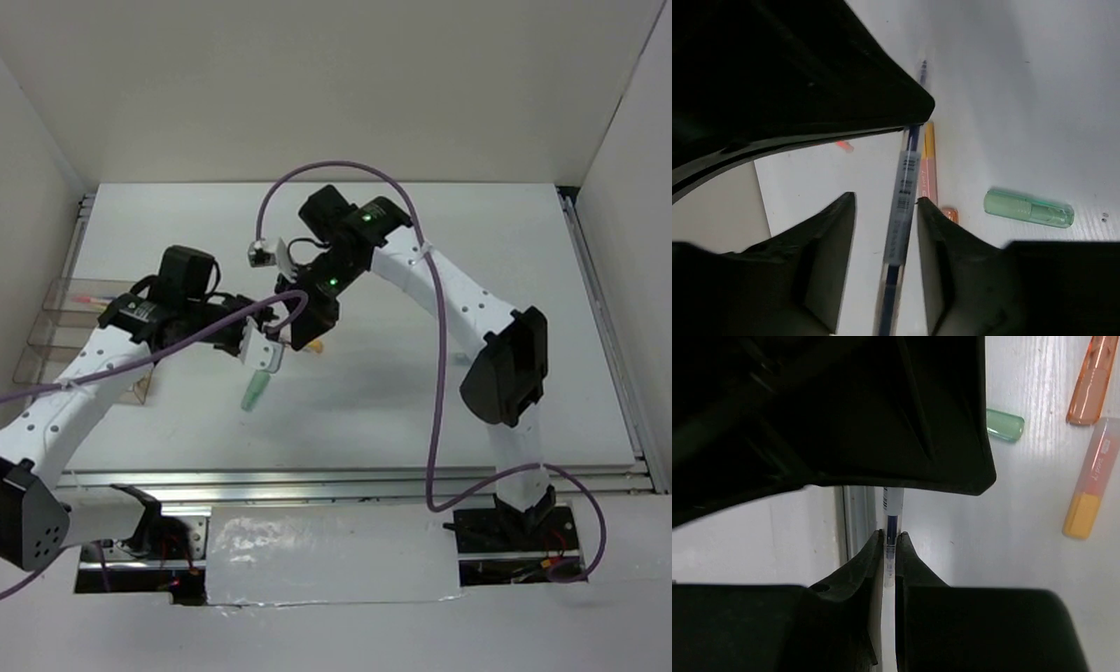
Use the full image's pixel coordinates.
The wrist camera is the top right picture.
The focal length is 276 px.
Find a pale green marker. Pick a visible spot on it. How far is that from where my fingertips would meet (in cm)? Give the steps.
Where the fingertips would meet: pixel (884, 201), depth ≈ 14.9 cm
Pale green marker: pixel (1029, 209), depth ≈ 27.6 cm
Ahead = object depth - fingertip depth = 27.6 - 14.9 = 12.7 cm
Right of the fingertips ≈ 14.1 cm
Down from the fingertips ≈ 2.2 cm
Straight-line distance = √(ahead² + right² + down²) = √(12.7² + 14.1² + 2.2²) = 19.1 cm
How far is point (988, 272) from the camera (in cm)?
4.4
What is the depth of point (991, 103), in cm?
29.8
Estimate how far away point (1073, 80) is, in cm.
25.1
